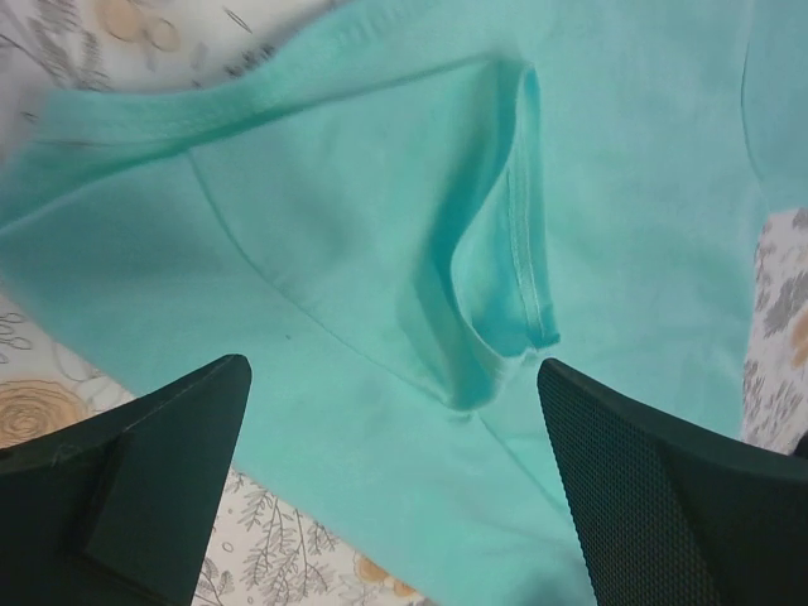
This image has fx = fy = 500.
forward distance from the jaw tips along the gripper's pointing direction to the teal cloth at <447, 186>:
4 in.
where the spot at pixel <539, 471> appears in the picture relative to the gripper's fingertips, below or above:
Below.
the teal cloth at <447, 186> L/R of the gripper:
Right.
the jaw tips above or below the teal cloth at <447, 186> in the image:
Below.
